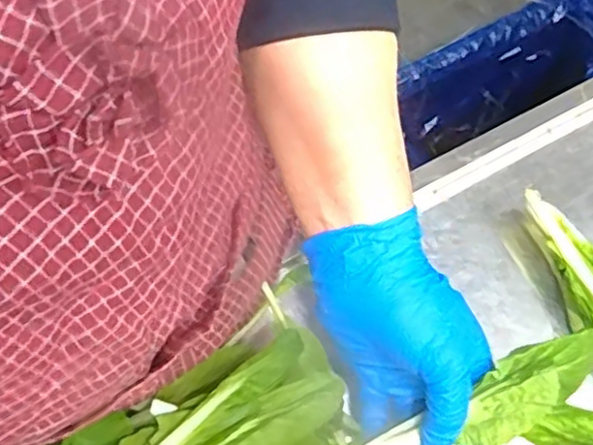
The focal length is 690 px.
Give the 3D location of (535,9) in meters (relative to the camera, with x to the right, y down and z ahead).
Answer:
(0.319, -0.284, 0.888)

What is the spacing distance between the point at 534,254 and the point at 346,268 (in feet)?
0.932

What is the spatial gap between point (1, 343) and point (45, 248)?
0.040m

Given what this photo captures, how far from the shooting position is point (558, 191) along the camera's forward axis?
57.8 cm

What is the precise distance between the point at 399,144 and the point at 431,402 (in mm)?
137

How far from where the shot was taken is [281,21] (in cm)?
34.2

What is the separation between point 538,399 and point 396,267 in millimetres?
109

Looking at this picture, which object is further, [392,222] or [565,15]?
[565,15]

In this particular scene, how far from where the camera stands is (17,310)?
0.772 ft

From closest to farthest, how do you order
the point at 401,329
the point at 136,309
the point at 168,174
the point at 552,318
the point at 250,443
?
1. the point at 168,174
2. the point at 136,309
3. the point at 401,329
4. the point at 250,443
5. the point at 552,318

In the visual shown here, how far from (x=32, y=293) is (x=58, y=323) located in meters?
0.030

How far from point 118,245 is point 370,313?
154mm

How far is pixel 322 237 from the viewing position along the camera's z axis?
364 millimetres

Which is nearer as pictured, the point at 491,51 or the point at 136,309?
the point at 136,309

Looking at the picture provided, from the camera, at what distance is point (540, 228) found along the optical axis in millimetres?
520

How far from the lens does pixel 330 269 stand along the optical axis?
0.364 m

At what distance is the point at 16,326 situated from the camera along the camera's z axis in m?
0.242

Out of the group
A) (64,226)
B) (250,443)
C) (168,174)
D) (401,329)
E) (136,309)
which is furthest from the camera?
(250,443)

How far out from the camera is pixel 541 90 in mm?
1001

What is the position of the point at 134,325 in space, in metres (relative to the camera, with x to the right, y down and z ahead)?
(-0.065, 0.042, 0.288)

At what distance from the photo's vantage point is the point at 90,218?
23.6cm

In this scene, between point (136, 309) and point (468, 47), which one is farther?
point (468, 47)

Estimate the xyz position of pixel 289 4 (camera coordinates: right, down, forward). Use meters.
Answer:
(-0.002, -0.106, 0.339)
